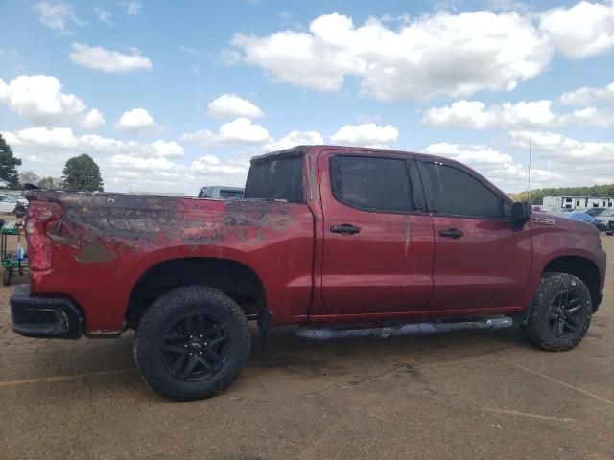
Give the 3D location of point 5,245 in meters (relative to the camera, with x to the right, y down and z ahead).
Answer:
(-4.84, 0.25, 8.10)

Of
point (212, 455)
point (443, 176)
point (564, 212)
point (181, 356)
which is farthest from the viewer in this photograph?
point (564, 212)

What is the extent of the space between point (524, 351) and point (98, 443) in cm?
400

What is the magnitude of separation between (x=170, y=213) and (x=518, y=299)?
3.30 metres

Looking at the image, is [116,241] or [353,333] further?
[353,333]

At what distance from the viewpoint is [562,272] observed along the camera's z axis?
5.28m

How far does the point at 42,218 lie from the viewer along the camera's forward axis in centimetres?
317

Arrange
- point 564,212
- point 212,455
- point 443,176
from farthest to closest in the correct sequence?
point 564,212 > point 443,176 > point 212,455

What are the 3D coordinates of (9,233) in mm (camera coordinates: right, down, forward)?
(-4580, 52, 7773)

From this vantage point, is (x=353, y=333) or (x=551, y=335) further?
(x=551, y=335)

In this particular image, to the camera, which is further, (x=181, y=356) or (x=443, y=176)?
(x=443, y=176)

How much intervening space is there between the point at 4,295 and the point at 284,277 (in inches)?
203

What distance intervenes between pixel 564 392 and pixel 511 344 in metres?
1.39

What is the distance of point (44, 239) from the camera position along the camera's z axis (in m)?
3.19

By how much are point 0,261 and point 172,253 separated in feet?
18.7

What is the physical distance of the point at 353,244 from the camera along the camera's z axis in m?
3.95

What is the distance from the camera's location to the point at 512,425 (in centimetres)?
329

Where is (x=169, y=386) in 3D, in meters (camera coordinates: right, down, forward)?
(-0.94, 1.07, 3.45)

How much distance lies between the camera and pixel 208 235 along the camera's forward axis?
11.6ft

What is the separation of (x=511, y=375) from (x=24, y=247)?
8.22 metres

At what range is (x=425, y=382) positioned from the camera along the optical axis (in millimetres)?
4062

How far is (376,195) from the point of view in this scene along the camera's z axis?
4.23m

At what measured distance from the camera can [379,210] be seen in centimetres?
416
